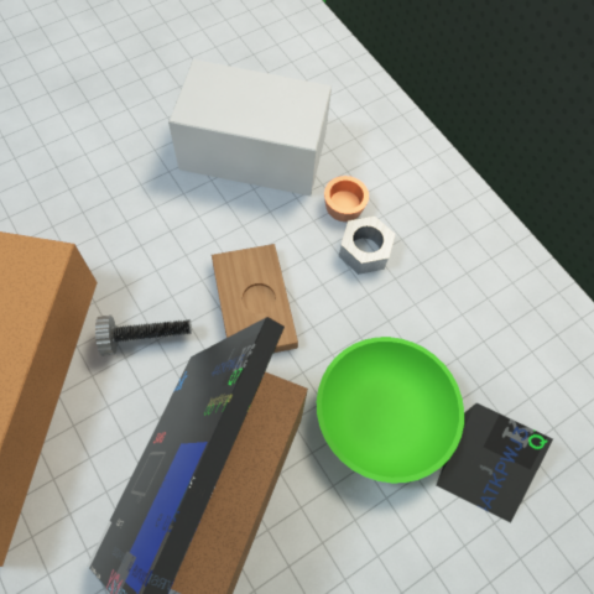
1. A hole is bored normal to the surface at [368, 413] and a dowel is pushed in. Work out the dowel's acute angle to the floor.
approx. 90°
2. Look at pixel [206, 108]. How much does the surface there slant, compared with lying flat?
approx. 0°
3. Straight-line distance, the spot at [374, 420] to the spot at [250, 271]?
approx. 0.121 m
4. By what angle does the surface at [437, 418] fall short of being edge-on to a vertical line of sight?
approx. 47°
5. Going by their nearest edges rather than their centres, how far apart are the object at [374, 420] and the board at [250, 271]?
approx. 0.027 m
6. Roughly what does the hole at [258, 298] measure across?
approx. 0.021 m
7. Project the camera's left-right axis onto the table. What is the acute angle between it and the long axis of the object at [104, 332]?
approx. 7°
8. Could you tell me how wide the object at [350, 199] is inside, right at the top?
approx. 0.024 m
